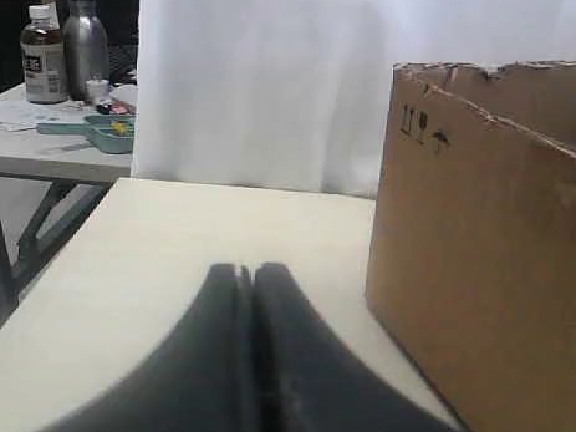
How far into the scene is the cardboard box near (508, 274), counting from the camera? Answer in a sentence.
The z-distance from the camera to the cardboard box near (508, 274) is 13.0 inches.
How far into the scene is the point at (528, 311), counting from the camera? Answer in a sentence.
The z-distance from the camera to the point at (528, 311) is 12.7 inches.
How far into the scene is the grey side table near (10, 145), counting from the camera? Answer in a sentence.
The z-distance from the camera to the grey side table near (10, 145) is 32.1 inches.
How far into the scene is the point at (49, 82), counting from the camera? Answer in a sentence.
The z-distance from the camera to the point at (49, 82) is 39.0 inches.
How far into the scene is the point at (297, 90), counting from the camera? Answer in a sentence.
The z-distance from the camera to the point at (297, 90) is 26.1 inches.
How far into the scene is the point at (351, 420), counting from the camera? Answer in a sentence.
The z-distance from the camera to the point at (351, 420) is 2.7 inches.
